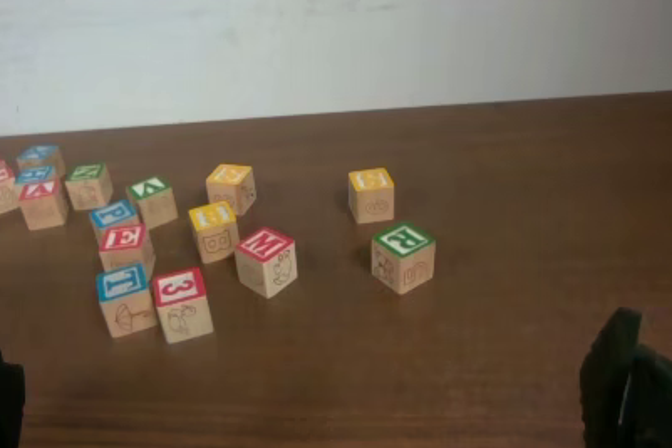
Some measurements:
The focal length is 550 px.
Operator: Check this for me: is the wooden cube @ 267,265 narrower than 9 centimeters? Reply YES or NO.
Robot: YES
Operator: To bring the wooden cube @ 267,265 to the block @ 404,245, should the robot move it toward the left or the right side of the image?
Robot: right
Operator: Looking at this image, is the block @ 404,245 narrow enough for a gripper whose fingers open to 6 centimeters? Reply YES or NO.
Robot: YES
